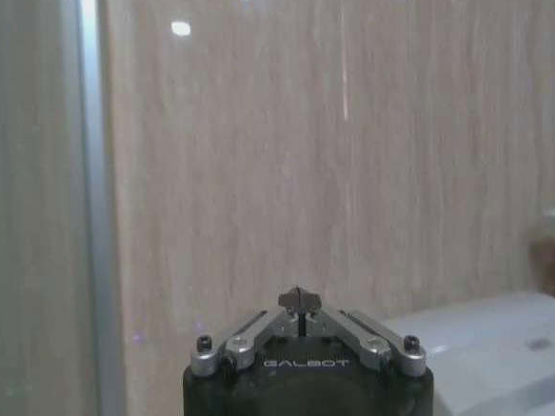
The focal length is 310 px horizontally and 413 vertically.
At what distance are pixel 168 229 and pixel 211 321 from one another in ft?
0.456

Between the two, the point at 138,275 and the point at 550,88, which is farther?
the point at 550,88

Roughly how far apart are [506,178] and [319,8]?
557mm

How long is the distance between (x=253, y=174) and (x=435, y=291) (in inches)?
17.81

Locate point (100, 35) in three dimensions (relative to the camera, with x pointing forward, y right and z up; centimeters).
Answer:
(47.5, -27.2, 19.9)

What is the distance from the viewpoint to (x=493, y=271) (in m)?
0.720

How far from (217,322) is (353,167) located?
1.106 feet

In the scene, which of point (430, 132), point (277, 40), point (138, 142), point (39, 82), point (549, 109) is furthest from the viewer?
point (549, 109)

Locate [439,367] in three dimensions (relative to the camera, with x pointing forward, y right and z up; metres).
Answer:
(0.392, 0.212, -0.157)

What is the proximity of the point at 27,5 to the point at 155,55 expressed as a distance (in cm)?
16.3

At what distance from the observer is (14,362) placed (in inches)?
17.15

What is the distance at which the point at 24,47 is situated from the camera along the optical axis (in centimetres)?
42.4

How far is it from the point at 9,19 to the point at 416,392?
57.5 cm

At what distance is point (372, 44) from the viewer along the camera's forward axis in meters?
0.610

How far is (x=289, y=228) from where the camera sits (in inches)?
22.39

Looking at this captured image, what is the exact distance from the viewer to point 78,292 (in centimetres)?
45.6

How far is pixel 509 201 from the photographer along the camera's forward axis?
28.78 inches

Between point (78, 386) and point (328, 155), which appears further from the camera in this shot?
point (328, 155)

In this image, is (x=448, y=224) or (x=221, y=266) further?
(x=448, y=224)

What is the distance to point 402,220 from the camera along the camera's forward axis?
639 mm

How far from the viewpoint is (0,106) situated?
1.412 feet

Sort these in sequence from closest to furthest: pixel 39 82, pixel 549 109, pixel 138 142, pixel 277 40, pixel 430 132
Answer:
pixel 39 82, pixel 138 142, pixel 277 40, pixel 430 132, pixel 549 109

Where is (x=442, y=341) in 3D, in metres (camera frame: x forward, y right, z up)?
(0.453, 0.249, -0.151)
